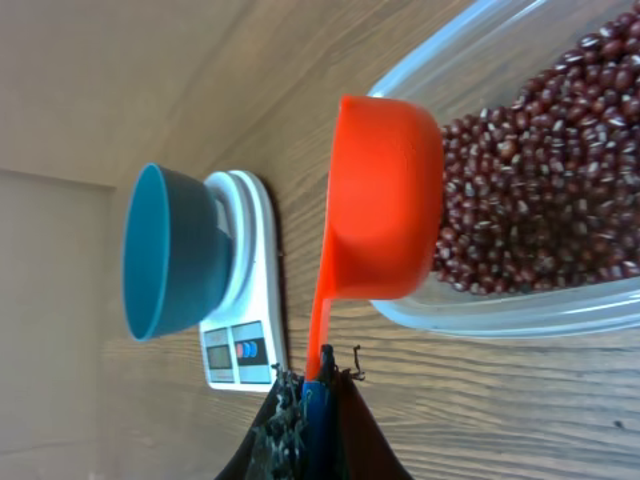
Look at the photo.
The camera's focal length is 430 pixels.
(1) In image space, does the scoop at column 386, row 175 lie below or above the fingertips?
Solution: above
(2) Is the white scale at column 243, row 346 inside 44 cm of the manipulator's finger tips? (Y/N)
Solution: Y
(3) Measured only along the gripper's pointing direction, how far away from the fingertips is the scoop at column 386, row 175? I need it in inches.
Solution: 1.4 in
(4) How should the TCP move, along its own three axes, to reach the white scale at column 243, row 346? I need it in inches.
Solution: 3.2 in left, 7.5 in down, 10.1 in forward
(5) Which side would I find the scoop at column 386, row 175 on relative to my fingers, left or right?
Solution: right
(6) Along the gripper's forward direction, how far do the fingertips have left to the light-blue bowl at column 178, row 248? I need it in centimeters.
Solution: 23.8 cm
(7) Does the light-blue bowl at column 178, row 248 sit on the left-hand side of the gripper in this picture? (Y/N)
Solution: Y
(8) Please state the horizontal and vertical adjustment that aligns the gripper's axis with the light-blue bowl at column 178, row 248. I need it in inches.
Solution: 4.8 in left, 3.1 in down
